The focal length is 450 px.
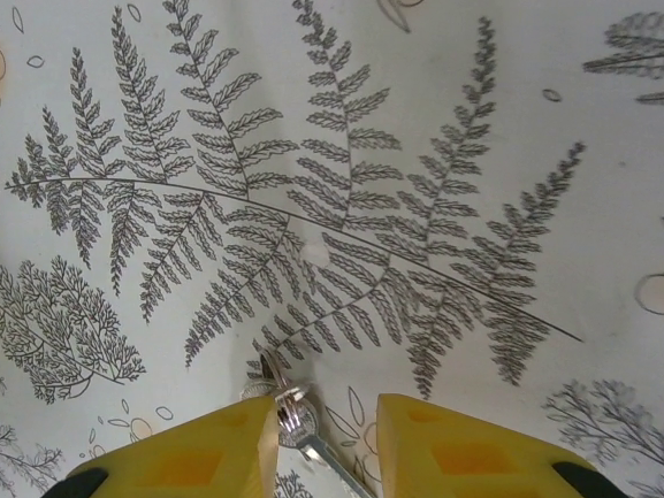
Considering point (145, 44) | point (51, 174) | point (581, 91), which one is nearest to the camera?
point (581, 91)

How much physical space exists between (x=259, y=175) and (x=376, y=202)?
0.096 ft

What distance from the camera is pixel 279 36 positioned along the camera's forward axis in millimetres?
97

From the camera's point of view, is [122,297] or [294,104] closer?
[294,104]

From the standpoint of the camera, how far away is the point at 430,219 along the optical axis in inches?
3.68

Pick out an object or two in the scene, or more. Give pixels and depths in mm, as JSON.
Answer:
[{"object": "key", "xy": [317, 443], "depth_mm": 117}]

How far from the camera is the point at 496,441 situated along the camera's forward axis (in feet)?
0.233

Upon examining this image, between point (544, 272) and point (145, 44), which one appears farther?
point (145, 44)

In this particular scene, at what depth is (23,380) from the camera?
161mm

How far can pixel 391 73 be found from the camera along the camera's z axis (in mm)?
90

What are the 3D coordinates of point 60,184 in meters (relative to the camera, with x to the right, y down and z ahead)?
(-0.081, -0.019, 0.131)

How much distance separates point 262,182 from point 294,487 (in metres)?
0.084

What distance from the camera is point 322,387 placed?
0.370 ft

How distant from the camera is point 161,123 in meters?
0.113

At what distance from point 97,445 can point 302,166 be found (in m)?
0.126

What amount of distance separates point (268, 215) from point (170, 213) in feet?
0.097

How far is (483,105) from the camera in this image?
0.085m

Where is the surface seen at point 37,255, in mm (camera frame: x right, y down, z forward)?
(-96, 2, 143)
